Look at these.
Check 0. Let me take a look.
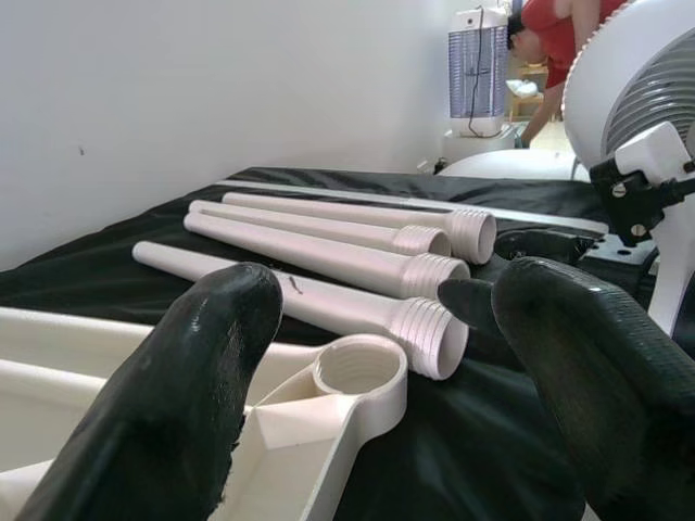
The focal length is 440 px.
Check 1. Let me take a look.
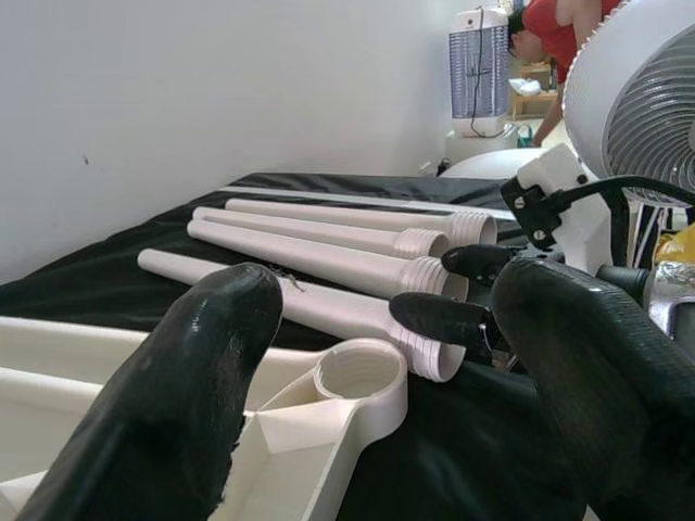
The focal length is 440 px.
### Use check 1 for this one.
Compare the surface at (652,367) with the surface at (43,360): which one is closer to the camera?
the surface at (652,367)

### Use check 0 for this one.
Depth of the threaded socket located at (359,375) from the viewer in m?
0.266 meters

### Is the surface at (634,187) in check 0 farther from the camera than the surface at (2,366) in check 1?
nope

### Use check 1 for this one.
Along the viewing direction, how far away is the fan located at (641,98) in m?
0.309 meters

